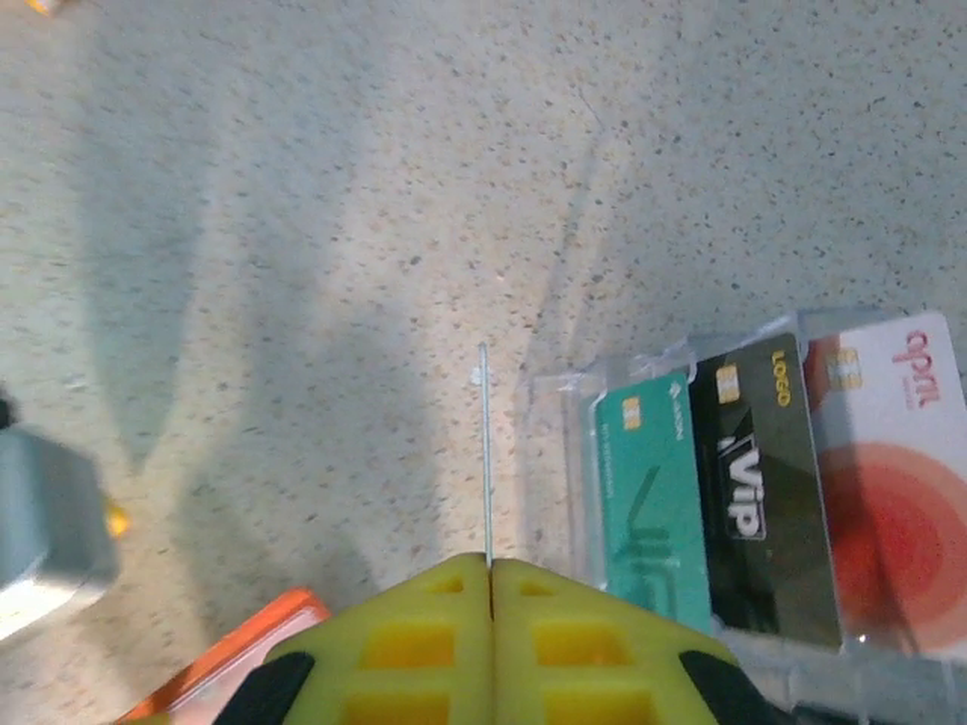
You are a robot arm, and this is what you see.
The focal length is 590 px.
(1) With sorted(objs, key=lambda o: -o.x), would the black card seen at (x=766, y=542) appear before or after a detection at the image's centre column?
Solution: Before.
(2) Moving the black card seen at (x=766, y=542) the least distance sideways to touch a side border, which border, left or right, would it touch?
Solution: Right.
